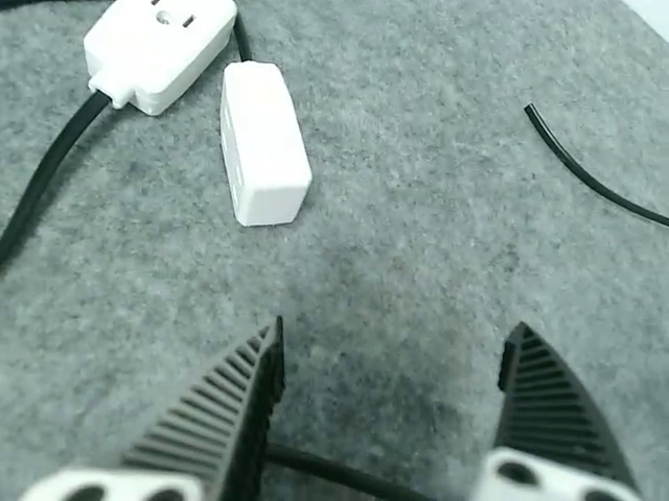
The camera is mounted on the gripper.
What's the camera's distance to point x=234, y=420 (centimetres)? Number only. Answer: 8.6
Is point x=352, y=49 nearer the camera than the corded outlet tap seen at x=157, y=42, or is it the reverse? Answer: corded outlet tap seen at x=157, y=42
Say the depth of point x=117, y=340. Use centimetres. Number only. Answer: 13.9
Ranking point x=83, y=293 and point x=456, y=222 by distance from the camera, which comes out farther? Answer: point x=456, y=222
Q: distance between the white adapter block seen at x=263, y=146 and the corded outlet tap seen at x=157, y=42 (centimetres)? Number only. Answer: 5.2
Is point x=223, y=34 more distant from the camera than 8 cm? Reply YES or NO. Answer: YES
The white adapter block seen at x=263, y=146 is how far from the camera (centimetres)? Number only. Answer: 14.4
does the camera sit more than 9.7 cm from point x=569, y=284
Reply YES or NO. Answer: YES
